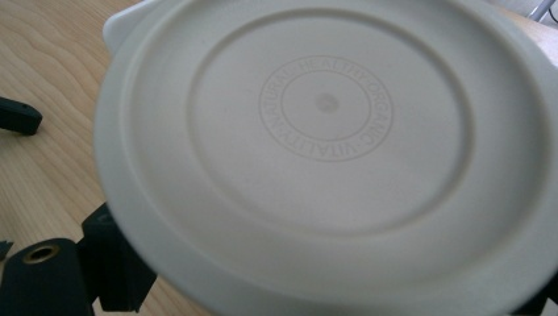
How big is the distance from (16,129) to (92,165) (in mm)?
63

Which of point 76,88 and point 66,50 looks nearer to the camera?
point 76,88

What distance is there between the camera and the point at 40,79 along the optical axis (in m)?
0.245

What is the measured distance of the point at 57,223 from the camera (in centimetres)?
17.7

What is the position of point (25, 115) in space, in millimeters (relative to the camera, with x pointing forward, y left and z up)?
(198, 176, 30)

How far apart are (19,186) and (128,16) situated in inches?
5.60

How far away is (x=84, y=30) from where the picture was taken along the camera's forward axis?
0.928 feet

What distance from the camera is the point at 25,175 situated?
195 mm

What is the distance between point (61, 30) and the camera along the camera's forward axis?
0.282 meters

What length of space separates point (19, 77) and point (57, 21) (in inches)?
3.21

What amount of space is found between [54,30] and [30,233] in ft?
0.708

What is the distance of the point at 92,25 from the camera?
11.32 inches

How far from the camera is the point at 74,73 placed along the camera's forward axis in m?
0.250

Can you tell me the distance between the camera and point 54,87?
0.240m

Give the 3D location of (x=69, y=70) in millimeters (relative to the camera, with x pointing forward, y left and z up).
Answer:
(252, 186, 77)

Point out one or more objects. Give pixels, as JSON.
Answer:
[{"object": "round white lid", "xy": [321, 152]}]

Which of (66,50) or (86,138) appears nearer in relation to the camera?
(86,138)
